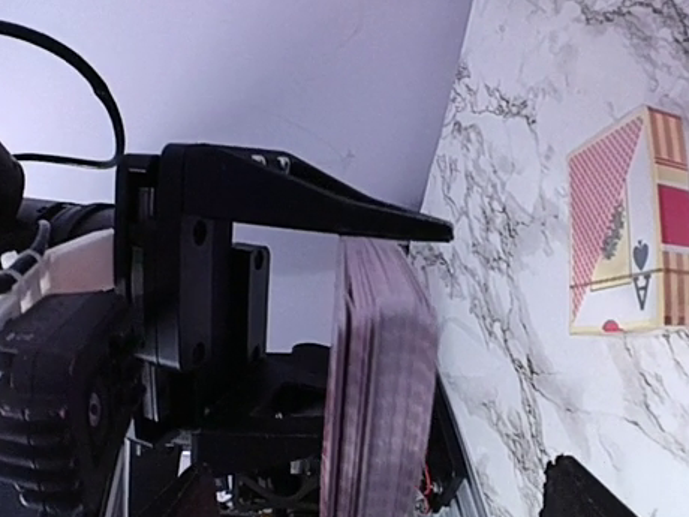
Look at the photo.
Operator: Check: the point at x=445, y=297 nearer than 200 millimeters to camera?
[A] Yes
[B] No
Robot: [B] No
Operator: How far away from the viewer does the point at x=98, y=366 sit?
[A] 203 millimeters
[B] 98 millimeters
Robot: [B] 98 millimeters
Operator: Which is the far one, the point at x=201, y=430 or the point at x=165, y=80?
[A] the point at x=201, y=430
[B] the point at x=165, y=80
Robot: [B] the point at x=165, y=80
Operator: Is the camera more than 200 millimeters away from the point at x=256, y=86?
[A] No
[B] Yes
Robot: [B] Yes
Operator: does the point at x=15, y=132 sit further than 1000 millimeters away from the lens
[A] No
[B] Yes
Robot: [A] No
